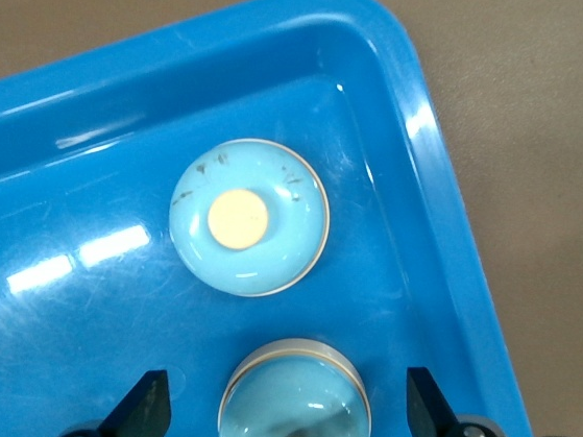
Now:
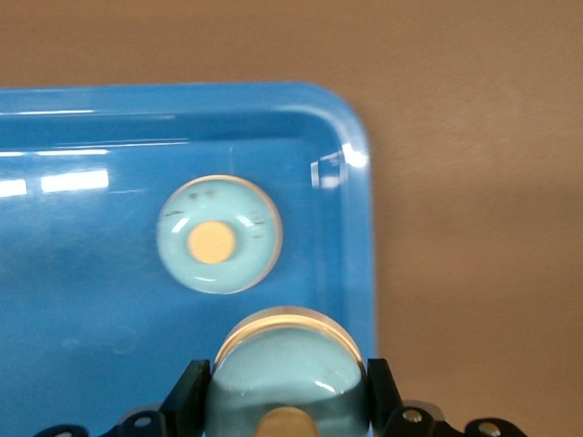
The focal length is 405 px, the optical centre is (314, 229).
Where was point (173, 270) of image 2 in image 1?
[201, 273]
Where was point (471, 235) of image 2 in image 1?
[577, 138]
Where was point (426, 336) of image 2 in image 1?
[552, 287]
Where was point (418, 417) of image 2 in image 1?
on the gripper
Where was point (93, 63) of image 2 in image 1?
[51, 54]
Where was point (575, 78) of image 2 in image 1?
out of view
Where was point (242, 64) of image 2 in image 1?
[226, 3]
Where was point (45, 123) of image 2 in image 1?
[2, 129]
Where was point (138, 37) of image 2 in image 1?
[95, 8]
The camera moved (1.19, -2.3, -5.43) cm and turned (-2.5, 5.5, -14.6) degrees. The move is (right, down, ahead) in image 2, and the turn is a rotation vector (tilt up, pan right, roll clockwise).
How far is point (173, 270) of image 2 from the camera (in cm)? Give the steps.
In image 1: (201, 273)
Lens distortion: small
Corrected for the turn = (201, 273) rotated by (2.5, -5.5, 14.6) degrees = (153, 221)
Disparity in y = 221 - 270 = -49 px
Pixels from centre = 221 - 229 = -8 px
Depth = (focal length * move down - pixels from centre * move ahead) / disparity = (405 * (-2.3) - (-8) * (-5.43)) / (-49) = (-931.5 - 43.44) / (-49) = -974.94 / (-49) = 19.9 cm
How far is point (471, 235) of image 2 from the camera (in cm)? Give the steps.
In image 1: (577, 138)
Lens distortion: small
Corrected for the turn = (577, 138) rotated by (2.5, -5.5, 14.6) degrees = (542, 187)
Disparity in x = 542 - 471 = 71 px
Pixels from centre = 542 - 314 = 228 px
Depth = (focal length * move right - pixels from centre * move ahead) / disparity = (405 * 1.19 - 228 * (-5.43)) / 71 = (481.95 - (-1238.04)) / 71 = 1719.99 / 71 = 24.2 cm
